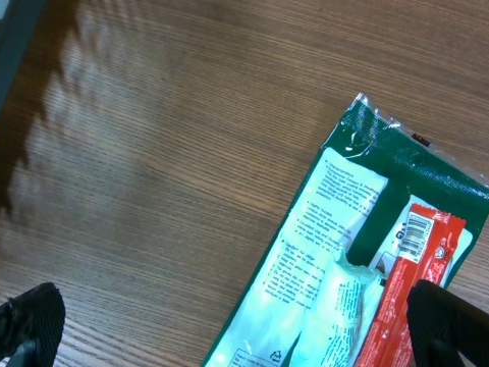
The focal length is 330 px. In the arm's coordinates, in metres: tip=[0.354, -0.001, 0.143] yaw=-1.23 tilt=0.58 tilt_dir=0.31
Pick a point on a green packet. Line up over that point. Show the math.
Green packet: pixel (381, 171)
Going straight down, the gripper lands at: (232, 255)
Gap right in the picture ≈ 0.110 m
Gap up in the picture ≈ 0.063 m
Picture right, in the arm's axes = (cos(yaw), sin(yaw)) = (cos(-1.23), sin(-1.23)) = (0.334, -0.942)
Picture up, in the arm's axes = (-sin(yaw), cos(yaw)) = (0.942, 0.334)
Move = gap right * picture right + gap up * picture up = 0.110 * (0.334, -0.942) + 0.063 * (0.942, 0.334) = (0.096, -0.083) m
Target = tip + move = (0.354, -0.001) + (0.096, -0.083) = (0.450, -0.084) m
Distance to move = sqrt(0.096^2 + (-0.083)^2) = 0.127 m
Lined up before moving (within 0.02 m)? 0.127 >= 0.02, so no
